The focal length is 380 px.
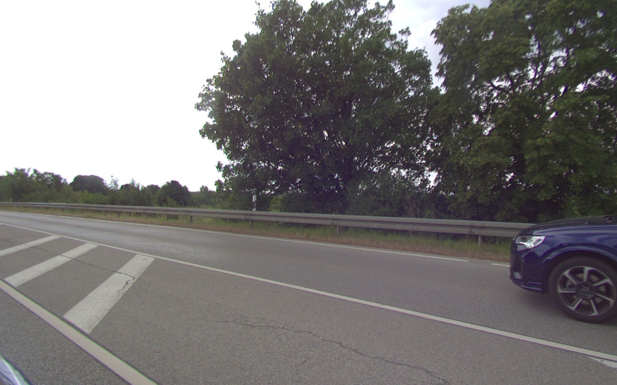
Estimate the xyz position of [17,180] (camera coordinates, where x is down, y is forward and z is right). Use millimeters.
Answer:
(-1531, 49341, -37301)

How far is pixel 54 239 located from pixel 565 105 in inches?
618

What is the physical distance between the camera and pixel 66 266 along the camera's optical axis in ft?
25.3

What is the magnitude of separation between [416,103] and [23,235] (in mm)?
15482

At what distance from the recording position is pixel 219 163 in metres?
19.6

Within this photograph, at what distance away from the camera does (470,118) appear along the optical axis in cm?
1309

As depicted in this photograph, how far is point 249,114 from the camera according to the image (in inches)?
580

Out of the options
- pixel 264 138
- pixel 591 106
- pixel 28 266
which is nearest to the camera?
pixel 28 266

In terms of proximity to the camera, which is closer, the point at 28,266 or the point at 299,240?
the point at 28,266

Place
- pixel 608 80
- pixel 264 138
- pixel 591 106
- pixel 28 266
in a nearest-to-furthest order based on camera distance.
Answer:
pixel 28 266 < pixel 591 106 < pixel 608 80 < pixel 264 138

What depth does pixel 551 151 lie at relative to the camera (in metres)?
10.1

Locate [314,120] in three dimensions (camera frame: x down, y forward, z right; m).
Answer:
(-3.21, 17.29, 0.27)

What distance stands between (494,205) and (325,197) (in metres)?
6.59

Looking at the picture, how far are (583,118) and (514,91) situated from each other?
250 centimetres

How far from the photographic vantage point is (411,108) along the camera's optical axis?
668 inches

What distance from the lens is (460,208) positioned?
41.0 feet

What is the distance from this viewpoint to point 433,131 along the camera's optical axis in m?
16.6

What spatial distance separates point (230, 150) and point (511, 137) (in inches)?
478

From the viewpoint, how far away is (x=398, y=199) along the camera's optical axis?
1218 centimetres

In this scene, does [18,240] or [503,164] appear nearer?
[503,164]

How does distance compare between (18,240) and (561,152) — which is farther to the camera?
(18,240)

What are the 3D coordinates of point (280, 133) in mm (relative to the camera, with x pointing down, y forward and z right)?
(-2330, 15453, -1140)

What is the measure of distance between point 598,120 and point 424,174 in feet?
22.1
